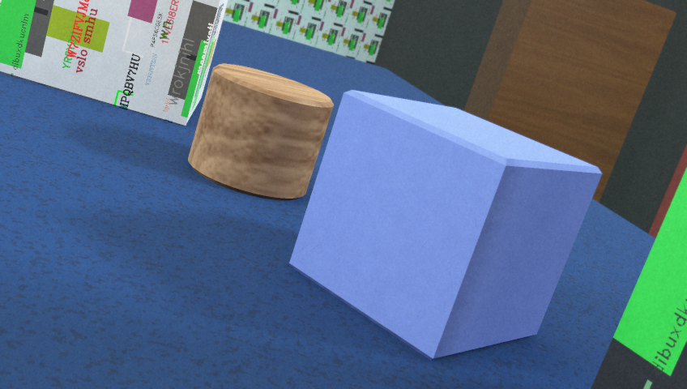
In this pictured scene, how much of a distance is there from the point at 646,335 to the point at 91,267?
0.382 ft

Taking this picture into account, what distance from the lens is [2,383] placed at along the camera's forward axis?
131 millimetres

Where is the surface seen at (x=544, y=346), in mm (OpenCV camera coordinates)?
(54, 41, 224)

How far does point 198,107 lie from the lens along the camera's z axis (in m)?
0.382

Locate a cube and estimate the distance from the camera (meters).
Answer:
(441, 223), 0.189 meters

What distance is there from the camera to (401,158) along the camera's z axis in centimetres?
19.7

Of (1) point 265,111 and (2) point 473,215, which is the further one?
(1) point 265,111

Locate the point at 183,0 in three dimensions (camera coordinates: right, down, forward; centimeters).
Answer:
(-6.2, -7.5, 32.2)

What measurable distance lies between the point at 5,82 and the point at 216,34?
97 millimetres

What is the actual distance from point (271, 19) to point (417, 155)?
4.261 meters

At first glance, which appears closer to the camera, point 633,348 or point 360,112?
point 633,348

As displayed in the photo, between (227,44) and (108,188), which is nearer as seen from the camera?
(108,188)

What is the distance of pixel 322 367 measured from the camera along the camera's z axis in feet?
0.562

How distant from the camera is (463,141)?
0.187 meters

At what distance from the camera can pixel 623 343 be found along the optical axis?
0.166m

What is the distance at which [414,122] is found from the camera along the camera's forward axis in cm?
19.5

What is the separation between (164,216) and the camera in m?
0.228
